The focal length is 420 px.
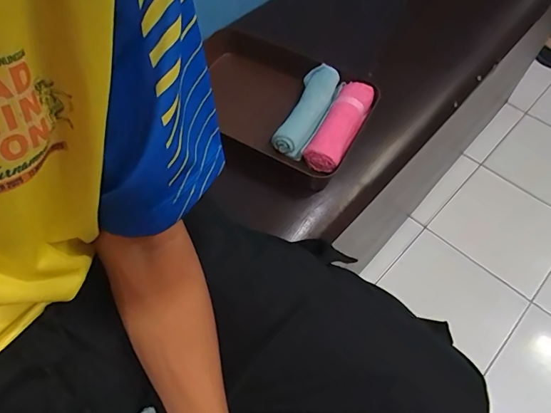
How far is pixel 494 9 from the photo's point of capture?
3.229 feet

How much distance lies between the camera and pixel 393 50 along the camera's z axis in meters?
1.334

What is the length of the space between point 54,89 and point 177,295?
166 millimetres

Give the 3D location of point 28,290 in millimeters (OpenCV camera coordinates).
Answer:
(-160, 55, 270)

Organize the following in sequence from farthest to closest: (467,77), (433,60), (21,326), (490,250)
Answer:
(490,250) > (433,60) > (467,77) > (21,326)

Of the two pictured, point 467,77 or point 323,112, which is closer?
point 323,112

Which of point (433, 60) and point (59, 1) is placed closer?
point (59, 1)

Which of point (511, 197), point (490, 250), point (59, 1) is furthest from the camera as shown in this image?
point (490, 250)

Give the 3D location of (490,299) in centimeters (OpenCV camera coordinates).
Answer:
(55.6, 24.1, 108.3)

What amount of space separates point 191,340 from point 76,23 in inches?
8.84

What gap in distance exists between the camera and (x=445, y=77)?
1.087 meters

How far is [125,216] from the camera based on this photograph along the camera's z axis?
29.8 cm

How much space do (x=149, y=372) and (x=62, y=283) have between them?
0.105 meters

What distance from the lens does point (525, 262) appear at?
4.513 ft

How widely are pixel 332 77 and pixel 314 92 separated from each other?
0.043 metres

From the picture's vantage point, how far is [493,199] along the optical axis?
1.340 m

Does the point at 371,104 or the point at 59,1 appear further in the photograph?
the point at 371,104

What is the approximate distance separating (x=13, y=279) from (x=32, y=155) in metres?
0.087

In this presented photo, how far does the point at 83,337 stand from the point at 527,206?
131.3cm

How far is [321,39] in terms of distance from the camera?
1573 mm

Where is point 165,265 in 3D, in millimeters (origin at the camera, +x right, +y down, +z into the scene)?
(-84, 45, 315)

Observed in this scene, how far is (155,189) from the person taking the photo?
28.5 cm

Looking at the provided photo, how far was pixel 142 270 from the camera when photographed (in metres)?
0.314
